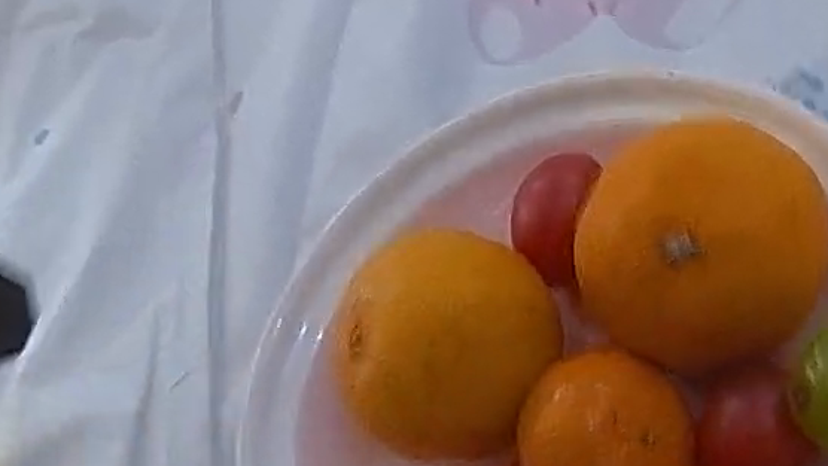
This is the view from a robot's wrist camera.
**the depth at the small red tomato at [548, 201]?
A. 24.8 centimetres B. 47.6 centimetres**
A.

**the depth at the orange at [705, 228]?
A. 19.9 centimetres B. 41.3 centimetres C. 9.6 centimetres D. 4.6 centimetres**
A.

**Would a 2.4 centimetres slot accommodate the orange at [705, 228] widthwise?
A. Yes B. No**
B.

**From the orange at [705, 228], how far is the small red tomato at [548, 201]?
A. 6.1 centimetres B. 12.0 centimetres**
A.

